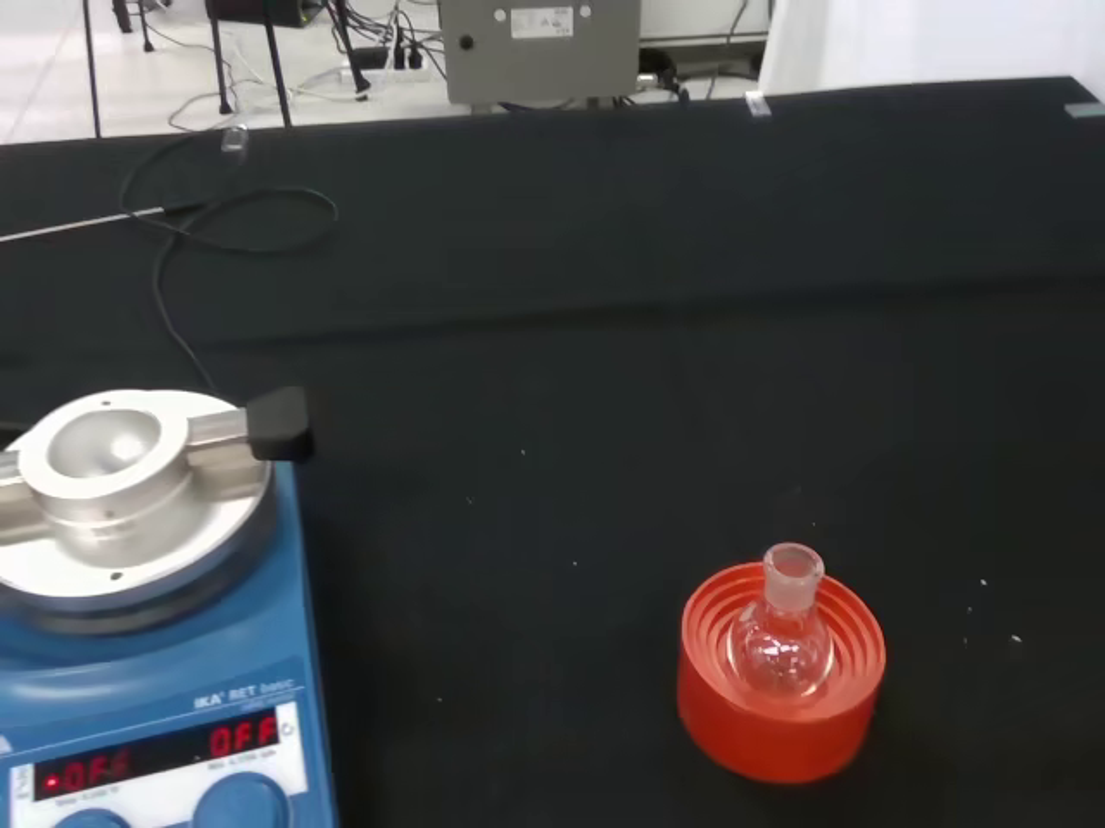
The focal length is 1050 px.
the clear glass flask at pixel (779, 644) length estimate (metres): 0.072
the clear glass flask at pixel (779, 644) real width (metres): 0.042
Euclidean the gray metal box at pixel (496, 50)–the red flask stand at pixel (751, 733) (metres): 2.064
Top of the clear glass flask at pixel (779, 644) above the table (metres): 0.095
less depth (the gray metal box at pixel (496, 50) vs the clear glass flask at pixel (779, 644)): clear glass flask
